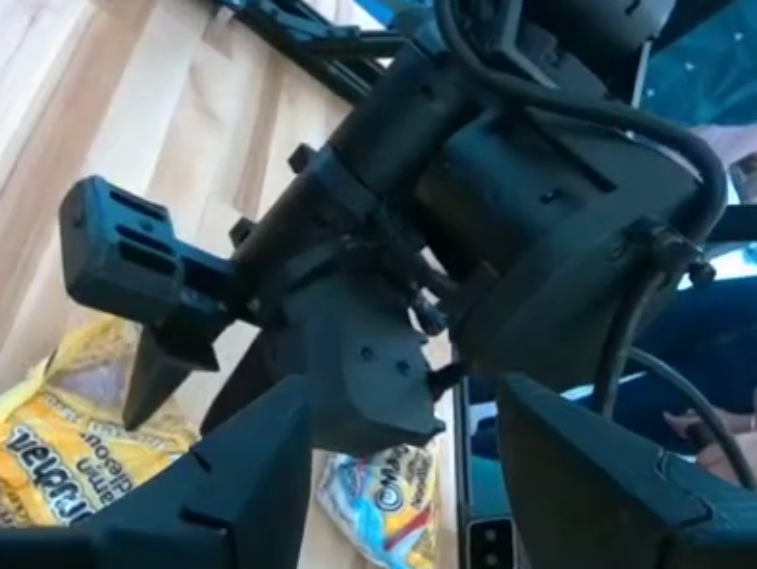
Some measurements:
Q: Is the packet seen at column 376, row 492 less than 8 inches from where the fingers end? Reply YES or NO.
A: NO
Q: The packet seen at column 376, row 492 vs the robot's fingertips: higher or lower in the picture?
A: lower
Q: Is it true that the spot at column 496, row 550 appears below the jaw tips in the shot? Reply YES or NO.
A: YES
